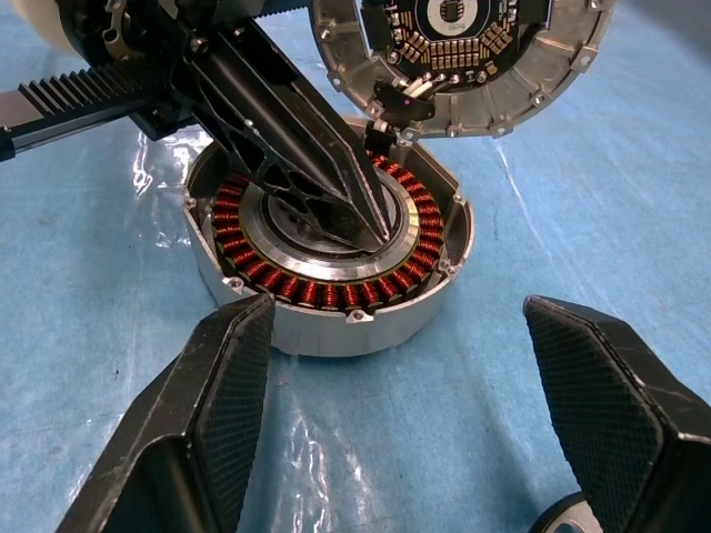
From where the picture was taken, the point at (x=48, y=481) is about 10.7 cm away.
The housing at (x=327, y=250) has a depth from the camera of 13.0 cm.
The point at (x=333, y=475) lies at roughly 11.7 cm from the camera.
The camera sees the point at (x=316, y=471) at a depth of 11.7 cm.
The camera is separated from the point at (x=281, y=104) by 11.5 cm.
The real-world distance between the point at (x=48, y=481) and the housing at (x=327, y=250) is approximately 9.2 cm.
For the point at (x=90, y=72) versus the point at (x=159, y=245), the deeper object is the point at (x=159, y=245).
